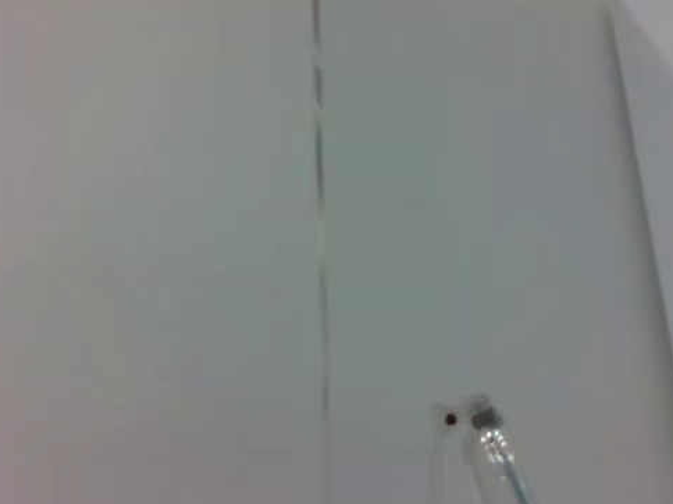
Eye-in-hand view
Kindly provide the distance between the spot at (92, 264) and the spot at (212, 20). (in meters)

0.273 meters

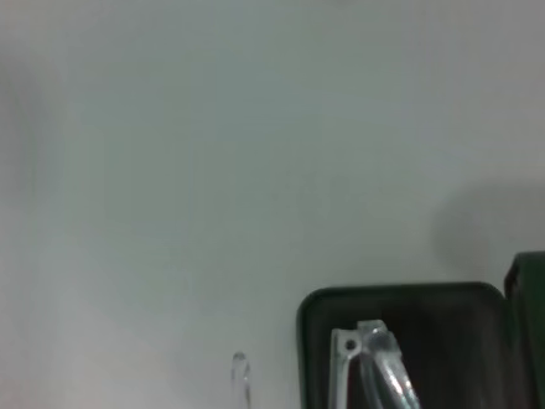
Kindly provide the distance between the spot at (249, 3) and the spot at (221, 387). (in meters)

0.129 meters

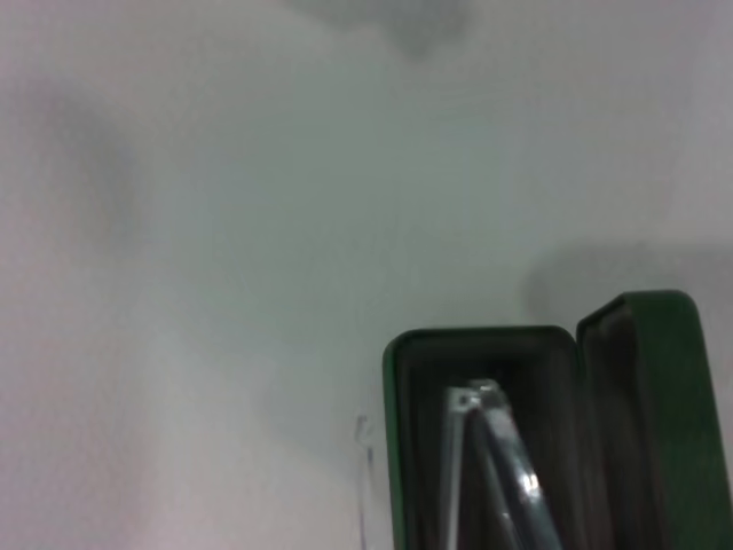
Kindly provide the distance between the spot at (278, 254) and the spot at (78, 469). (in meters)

0.092 meters

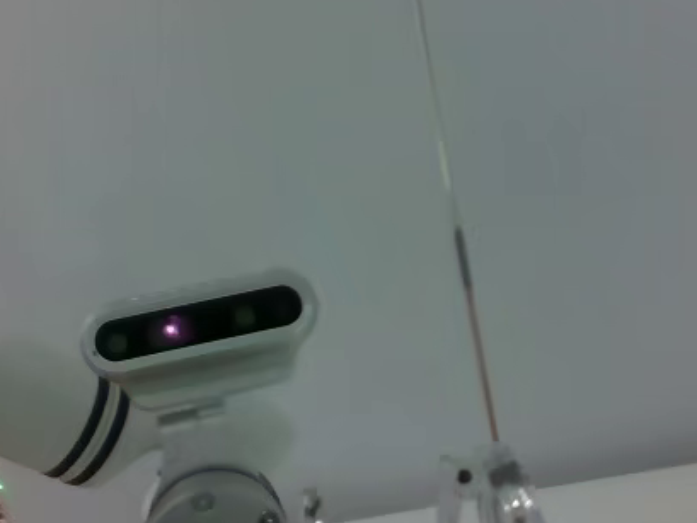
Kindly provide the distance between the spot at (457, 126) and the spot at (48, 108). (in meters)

0.265 meters

